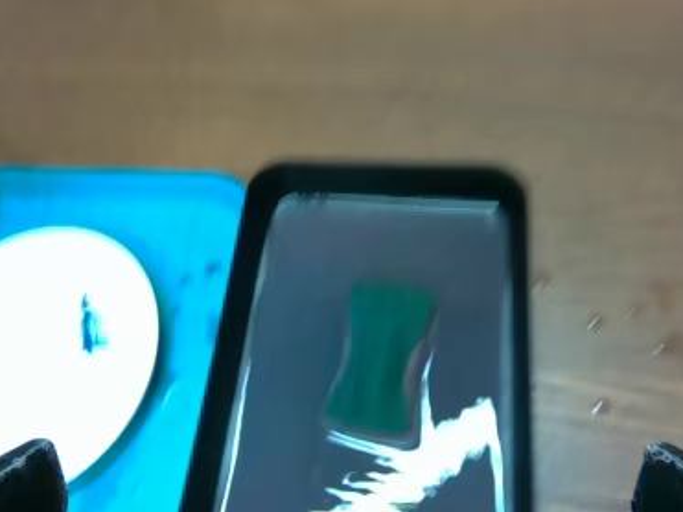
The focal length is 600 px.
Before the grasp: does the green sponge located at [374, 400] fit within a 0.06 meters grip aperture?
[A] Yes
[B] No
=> [A] Yes
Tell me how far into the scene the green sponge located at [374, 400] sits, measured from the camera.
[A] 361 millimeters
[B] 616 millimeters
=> [A] 361 millimeters
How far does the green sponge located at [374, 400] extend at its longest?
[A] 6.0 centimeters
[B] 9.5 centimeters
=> [B] 9.5 centimeters
